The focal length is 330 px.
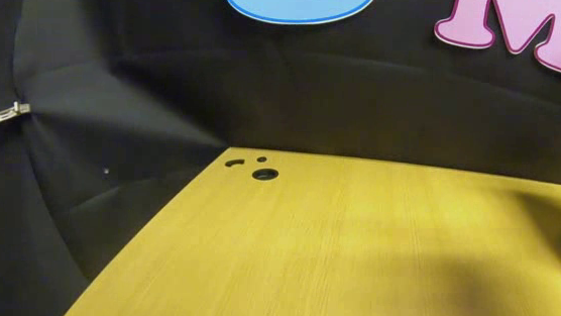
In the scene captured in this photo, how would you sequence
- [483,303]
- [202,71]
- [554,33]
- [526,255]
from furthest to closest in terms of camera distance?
[202,71] → [554,33] → [526,255] → [483,303]

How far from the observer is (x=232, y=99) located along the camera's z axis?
0.72 m

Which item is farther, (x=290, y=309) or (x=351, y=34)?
(x=351, y=34)

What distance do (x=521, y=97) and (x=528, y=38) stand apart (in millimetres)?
148

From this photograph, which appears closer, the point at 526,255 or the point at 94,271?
the point at 526,255

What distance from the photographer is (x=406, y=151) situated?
27.30 inches

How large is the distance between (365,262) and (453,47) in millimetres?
473

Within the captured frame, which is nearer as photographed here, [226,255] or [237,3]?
[226,255]

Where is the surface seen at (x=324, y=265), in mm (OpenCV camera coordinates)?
(56, 161, 413)

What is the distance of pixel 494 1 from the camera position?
0.45 m

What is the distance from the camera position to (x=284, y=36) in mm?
597

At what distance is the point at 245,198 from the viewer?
1.979 ft

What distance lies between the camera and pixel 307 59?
2.038 feet

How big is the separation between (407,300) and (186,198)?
0.44m

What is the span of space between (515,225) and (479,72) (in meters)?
0.35

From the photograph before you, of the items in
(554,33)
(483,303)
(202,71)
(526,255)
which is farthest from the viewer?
(202,71)

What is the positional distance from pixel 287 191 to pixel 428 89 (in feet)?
1.19

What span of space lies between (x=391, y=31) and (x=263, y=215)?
443 mm

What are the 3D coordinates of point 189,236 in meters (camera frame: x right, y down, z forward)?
(-0.147, 0.132, 0.486)

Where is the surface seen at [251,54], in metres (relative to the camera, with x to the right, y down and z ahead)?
(-0.066, -0.240, 0.635)

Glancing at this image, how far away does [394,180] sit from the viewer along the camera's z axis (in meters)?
0.66

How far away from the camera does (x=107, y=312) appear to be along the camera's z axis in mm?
326

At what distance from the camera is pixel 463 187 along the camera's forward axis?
0.63m
